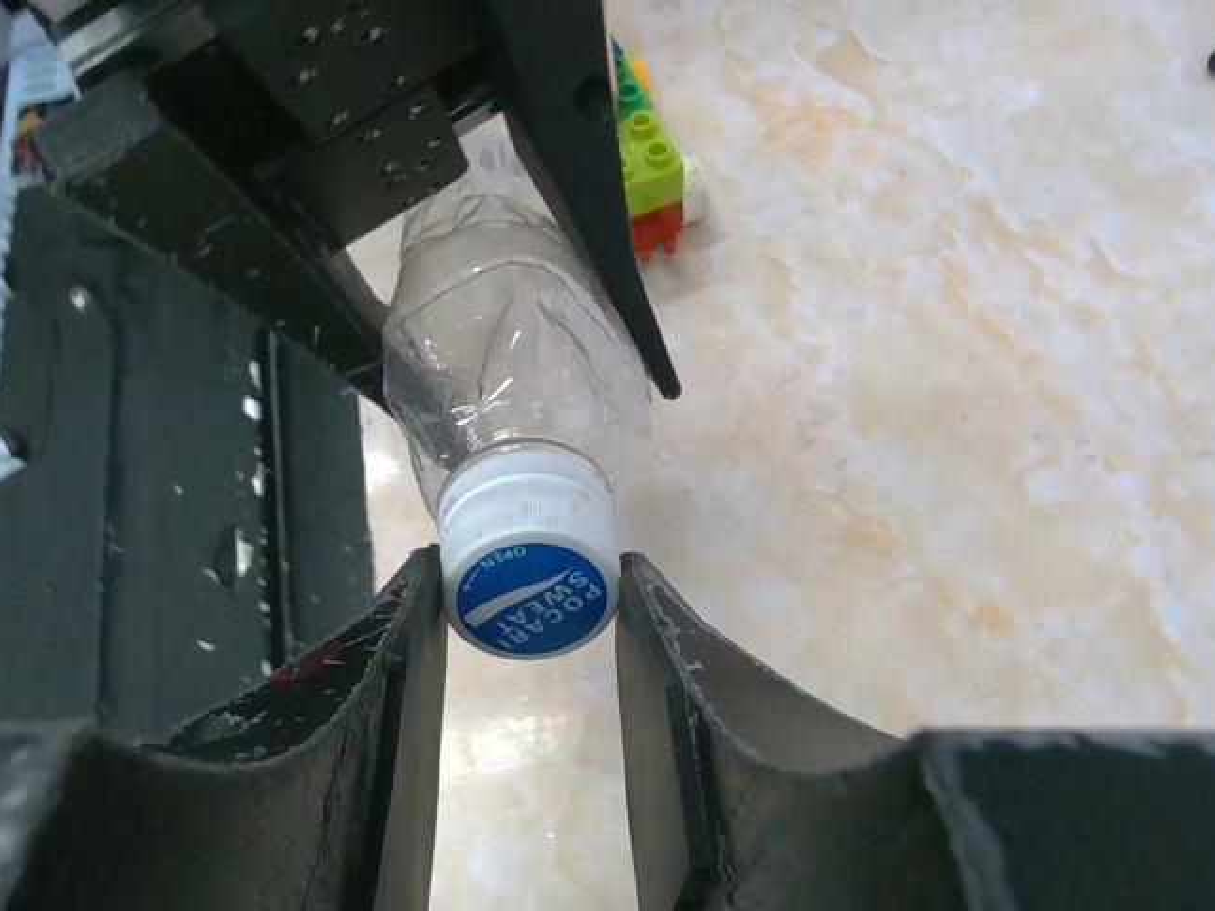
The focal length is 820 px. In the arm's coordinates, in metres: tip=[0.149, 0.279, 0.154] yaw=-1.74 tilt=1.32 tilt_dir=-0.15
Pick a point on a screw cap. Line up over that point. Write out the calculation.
Screw cap: at (528, 585)
Going straight down, the gripper lands at: (536, 574)
Error right in the image: about 0.001 m
Error up in the image: about -0.007 m
Image right, in the arm's axes = (cos(yaw), sin(yaw)) = (cos(-1.74), sin(-1.74)) = (-0.168, -0.986)
Image up, in the arm's axes = (-sin(yaw), cos(yaw)) = (0.986, -0.168)
Move = error right * image right + error up * image up = 0.001 * (-0.168, -0.986) + (-0.007) * (0.986, -0.168) = (-0.007, 0.000) m
Target = tip + move = (0.149, 0.279) + (-0.007, 0.000) = (0.142, 0.279) m
Distance to move = sqrt((-0.007)^2 + 0.000^2) = 0.007 m
Lined up already (within 0.02 m)? 0.007 < 0.02, so yes
